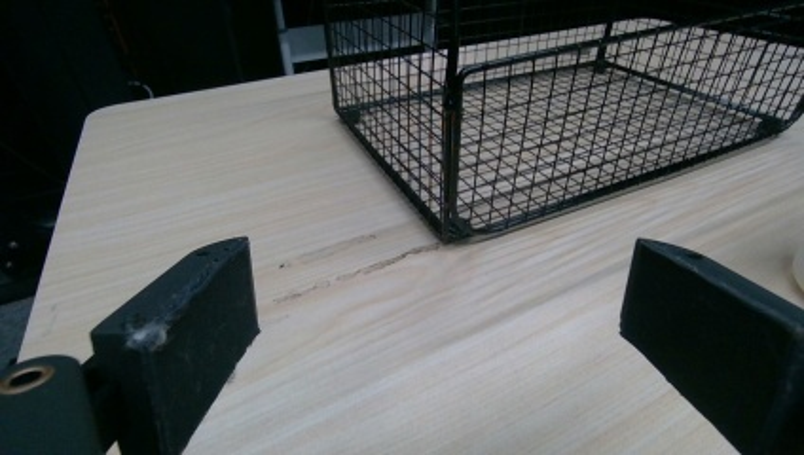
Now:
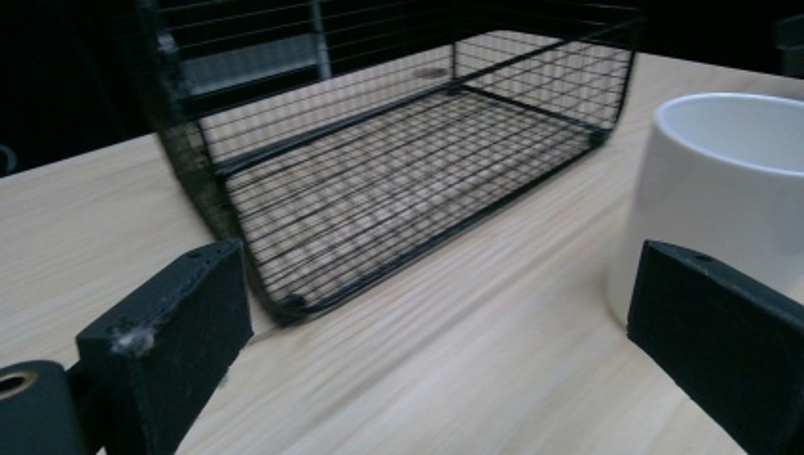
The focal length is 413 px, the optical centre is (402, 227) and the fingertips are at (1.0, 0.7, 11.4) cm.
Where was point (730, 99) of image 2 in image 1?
out of view
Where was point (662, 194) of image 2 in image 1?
out of view
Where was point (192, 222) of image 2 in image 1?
[351, 147]
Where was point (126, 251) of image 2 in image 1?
[295, 162]
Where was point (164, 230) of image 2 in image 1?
[327, 149]
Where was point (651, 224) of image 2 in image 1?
out of view
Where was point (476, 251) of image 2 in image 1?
[636, 211]
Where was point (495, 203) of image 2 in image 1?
[656, 171]
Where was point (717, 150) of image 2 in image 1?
out of view
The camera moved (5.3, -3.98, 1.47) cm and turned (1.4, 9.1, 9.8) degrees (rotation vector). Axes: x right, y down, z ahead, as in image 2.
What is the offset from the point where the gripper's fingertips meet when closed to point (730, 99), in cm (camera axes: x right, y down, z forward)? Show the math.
In image 1: out of view, so can't triangulate
Estimated depth: about 17.8 cm
Right of the camera: about 14.3 cm
Down from the camera: about -5.6 cm
From the fingertips = (right, down, depth) - fingertips = (14.3, -5.6, 17.8) - (1.0, 0.7, 11.4) = (13.3, -6.3, 6.4) cm
Between the fingers? no
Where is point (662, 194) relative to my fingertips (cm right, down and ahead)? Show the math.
In image 1: out of view, so can't triangulate
Estimated depth: about 15.9 cm
Right of the camera = (x - centre x) * depth / focal length = (662 - 402) * 15.9 / 413 = 10.0 cm
Down from the camera = (y - centre y) * depth / focal length = (194 - 227) * 15.9 / 413 = -1.3 cm
From the fingertips = (right, down, depth) - fingertips = (10.0, -1.3, 15.9) - (1.0, 0.7, 11.4) = (9.0, -2.0, 4.5) cm
Between the fingers? no
